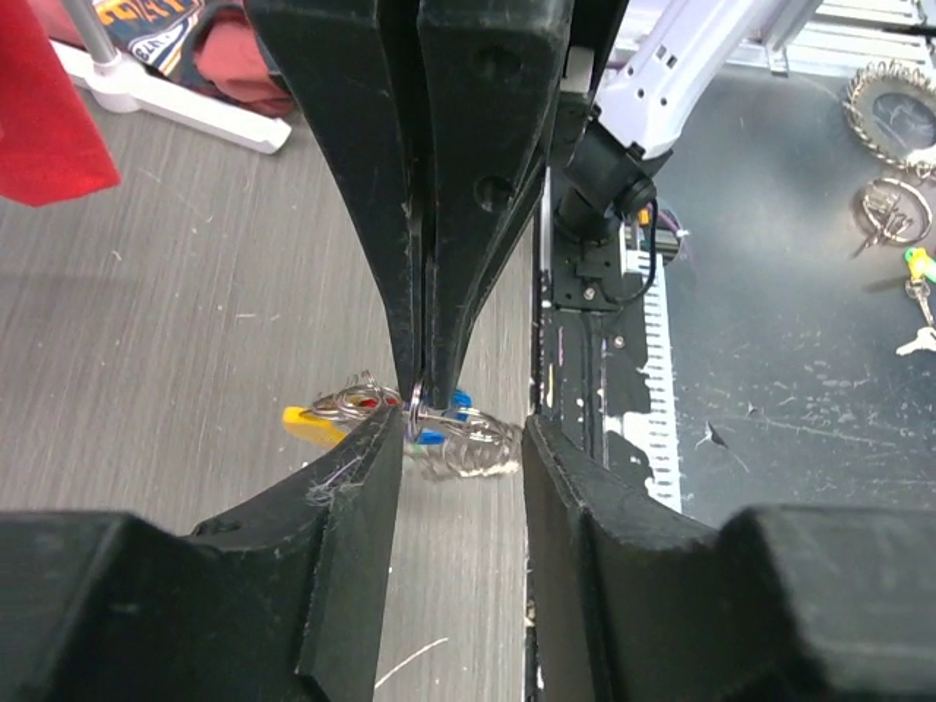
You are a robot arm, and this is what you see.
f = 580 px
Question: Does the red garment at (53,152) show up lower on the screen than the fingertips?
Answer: No.

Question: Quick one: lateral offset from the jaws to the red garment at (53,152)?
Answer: Measured left/right from the fingertips, the red garment at (53,152) sits 27.4 centimeters left.

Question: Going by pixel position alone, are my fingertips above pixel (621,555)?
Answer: Yes.

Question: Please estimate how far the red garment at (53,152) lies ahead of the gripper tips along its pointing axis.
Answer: The along-axis distance from the fingertips to the red garment at (53,152) works out to 25.9 centimeters.

